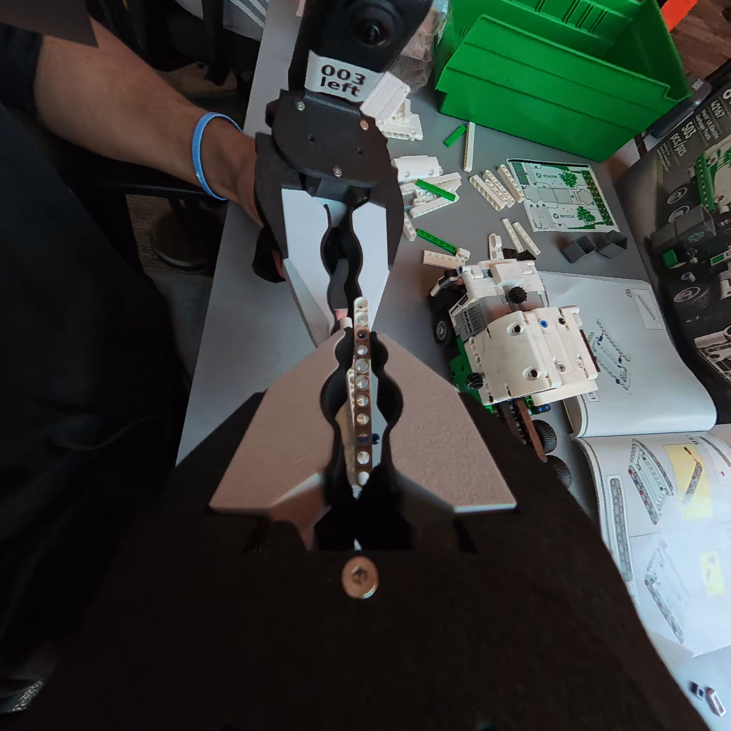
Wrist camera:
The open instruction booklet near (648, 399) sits 12.4 in from the camera.
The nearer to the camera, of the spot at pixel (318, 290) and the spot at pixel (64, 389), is the spot at pixel (318, 290).
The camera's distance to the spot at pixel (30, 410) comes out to 8.4 in.
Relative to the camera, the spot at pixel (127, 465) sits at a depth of 10.9 in.
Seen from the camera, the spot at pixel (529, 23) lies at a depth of 17.8 in.
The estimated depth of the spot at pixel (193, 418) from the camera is 9.3 in.
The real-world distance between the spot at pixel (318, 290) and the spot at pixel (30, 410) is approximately 8.8 in.
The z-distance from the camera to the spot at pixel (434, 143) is 15.4 in.
